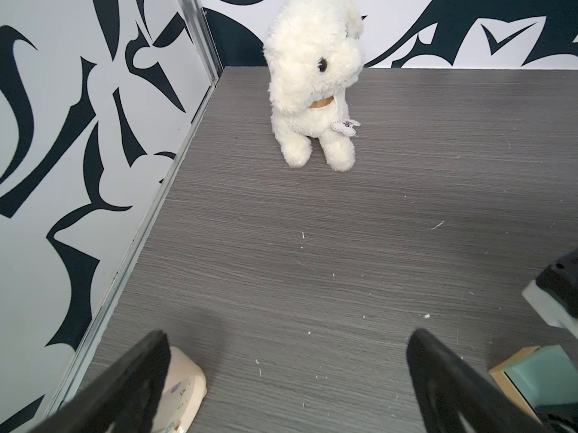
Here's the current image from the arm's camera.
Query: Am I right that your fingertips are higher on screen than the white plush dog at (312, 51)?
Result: No.
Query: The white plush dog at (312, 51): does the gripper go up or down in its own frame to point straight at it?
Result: Move the gripper up.
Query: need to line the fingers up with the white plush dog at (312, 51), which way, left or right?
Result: Easy: right.
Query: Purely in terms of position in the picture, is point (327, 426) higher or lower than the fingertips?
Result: Point (327, 426) is lower in the picture.
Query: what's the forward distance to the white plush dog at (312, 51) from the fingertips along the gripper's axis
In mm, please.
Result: That'd be 241 millimetres.
